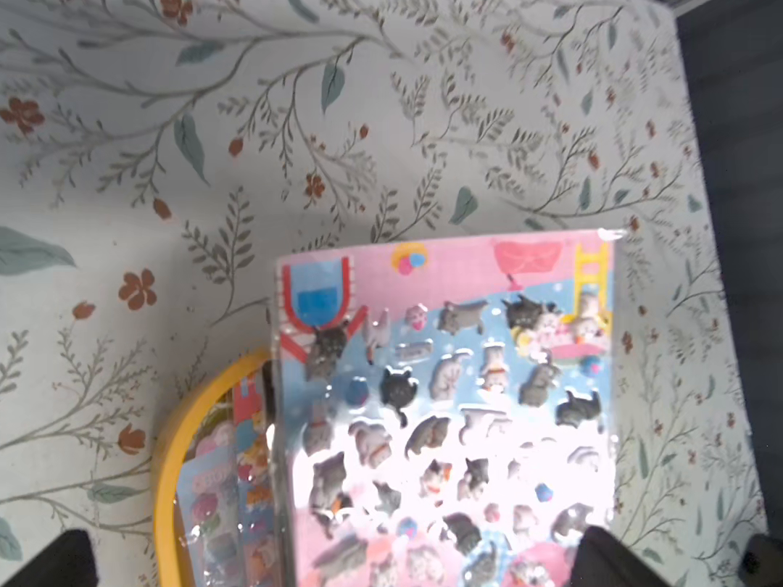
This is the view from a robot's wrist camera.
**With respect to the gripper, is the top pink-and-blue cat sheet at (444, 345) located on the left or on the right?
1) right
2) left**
1) right

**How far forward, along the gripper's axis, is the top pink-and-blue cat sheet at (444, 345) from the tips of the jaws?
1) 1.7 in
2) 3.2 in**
1) 1.7 in

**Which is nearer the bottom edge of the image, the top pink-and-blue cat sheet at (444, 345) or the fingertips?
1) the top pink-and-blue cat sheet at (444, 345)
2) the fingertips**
2) the fingertips

